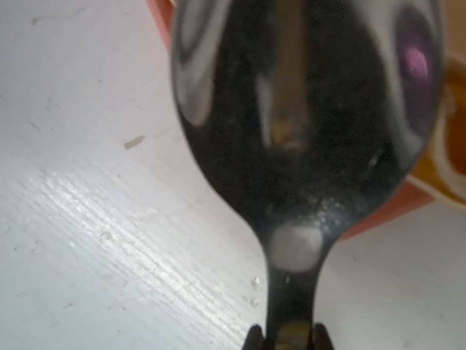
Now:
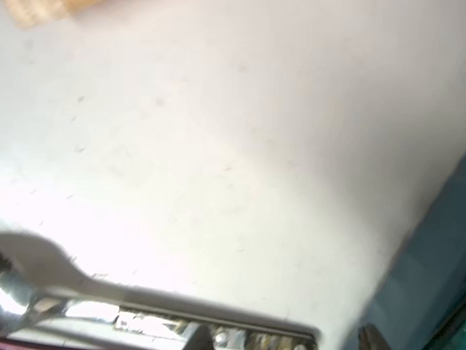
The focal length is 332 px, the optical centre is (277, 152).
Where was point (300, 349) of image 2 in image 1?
out of view
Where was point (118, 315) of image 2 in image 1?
out of view
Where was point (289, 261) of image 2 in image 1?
out of view
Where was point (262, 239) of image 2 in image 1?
out of view
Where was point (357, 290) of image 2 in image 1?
out of view
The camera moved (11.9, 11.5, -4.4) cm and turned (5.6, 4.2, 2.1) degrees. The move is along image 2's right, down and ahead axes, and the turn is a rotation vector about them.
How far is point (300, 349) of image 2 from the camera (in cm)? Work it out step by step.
Match in image 1: out of view, so can't triangulate
Depth ≈ 19.9 cm
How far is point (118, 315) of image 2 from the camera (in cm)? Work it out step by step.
Match in image 1: out of view, so can't triangulate
Depth ≈ 18.6 cm
